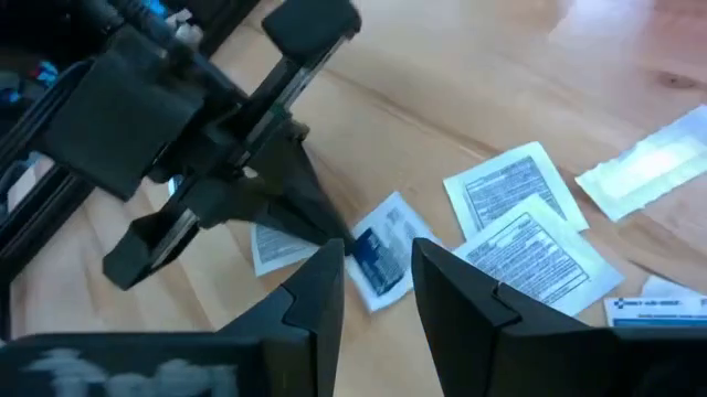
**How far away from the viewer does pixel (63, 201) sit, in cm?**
37.3 centimetres

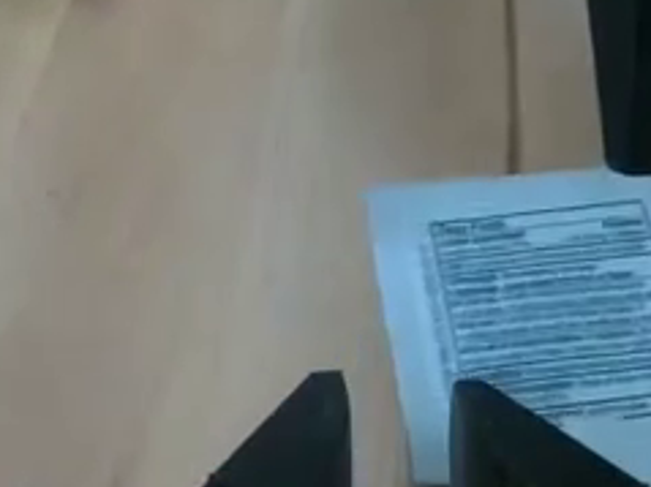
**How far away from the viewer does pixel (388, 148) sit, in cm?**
15.0 centimetres

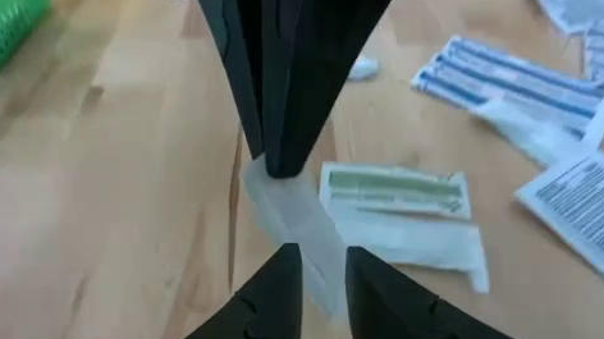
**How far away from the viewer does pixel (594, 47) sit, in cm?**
23.7 centimetres

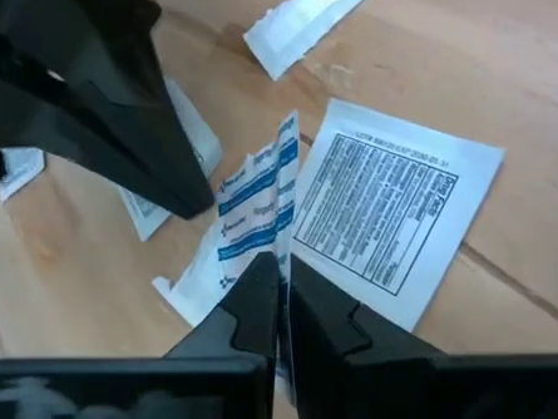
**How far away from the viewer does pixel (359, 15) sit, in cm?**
12.9 centimetres

